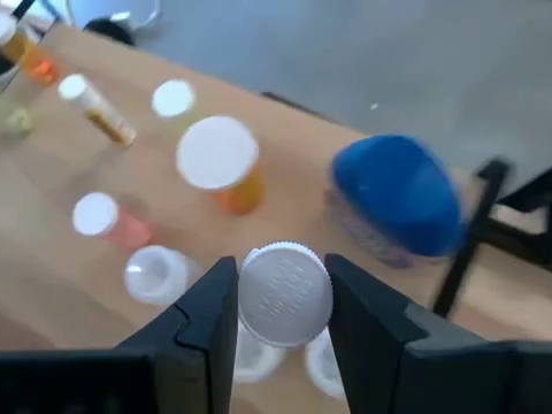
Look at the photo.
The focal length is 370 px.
camera depth of pixel (378, 60) (cm) = 144
pixel (498, 268) depth (cm) = 39
less depth (pixel (250, 257) vs pixel (105, 75)) = pixel (250, 257)
est. distance pixel (378, 60) to pixel (121, 183) (cm) = 137
